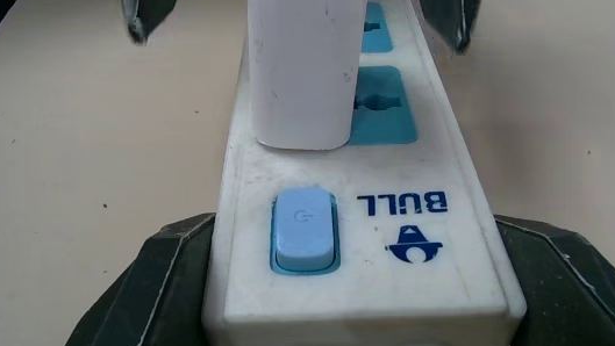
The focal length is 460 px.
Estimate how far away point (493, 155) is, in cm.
15.8
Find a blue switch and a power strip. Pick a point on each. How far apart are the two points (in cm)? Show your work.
Blue switch: at (305, 211), depth ≈ 8.8 cm
Power strip: at (416, 289), depth ≈ 7.8 cm
Gap in the image plane ≈ 2.3 cm
Depth gap = 8.8 - 7.8 = 1.0 cm
Distance = sqrt(gap in the image plane^2 + depth gap^2) = sqrt(2.3^2 + 1.0^2) = 2.5 cm
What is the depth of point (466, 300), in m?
0.076
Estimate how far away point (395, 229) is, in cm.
8.8
